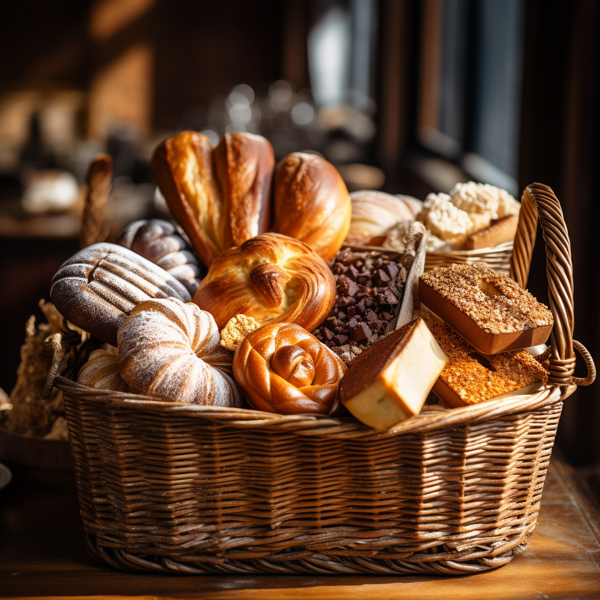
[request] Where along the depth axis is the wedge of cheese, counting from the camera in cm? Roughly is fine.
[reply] 69 centimeters
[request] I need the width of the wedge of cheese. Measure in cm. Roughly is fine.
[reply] 6 centimeters
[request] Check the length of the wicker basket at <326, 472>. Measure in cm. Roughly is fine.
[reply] 43 centimeters
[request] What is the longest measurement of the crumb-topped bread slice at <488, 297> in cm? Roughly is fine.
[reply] 12 centimeters
